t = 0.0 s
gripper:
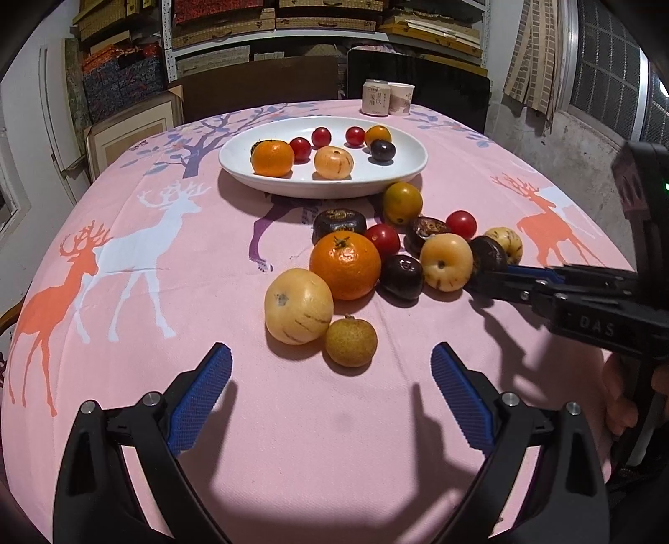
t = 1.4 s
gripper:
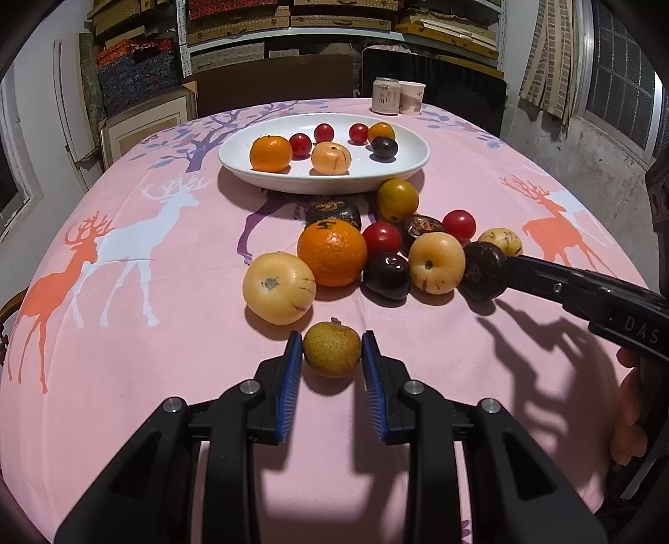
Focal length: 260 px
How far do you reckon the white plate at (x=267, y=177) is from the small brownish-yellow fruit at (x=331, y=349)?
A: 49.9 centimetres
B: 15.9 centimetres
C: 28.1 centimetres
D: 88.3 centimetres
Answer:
B
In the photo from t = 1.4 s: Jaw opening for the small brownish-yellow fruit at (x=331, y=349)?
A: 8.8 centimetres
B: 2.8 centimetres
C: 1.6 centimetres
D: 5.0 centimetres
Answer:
B
